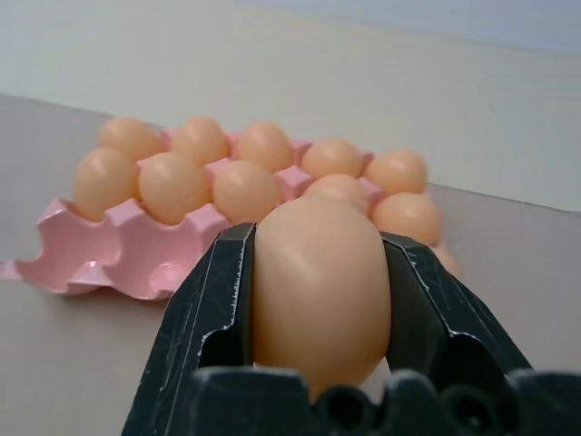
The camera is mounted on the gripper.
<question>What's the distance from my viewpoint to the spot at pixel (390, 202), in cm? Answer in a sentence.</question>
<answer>The spot at pixel (390, 202) has a depth from the camera of 21.0 centimeters.</answer>
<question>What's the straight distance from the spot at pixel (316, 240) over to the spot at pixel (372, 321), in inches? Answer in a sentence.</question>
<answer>The Euclidean distance from the spot at pixel (316, 240) to the spot at pixel (372, 321) measures 0.8 inches.</answer>
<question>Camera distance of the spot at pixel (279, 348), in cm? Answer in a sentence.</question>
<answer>The spot at pixel (279, 348) has a depth from the camera of 7.6 centimeters.</answer>
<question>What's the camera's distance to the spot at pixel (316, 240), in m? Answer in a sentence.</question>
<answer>Relative to the camera, the spot at pixel (316, 240) sits at a depth of 0.080 meters.</answer>
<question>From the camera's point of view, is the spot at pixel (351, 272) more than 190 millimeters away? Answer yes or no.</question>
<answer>No</answer>
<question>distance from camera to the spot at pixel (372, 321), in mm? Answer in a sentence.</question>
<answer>Relative to the camera, the spot at pixel (372, 321) sits at a depth of 76 millimeters.</answer>
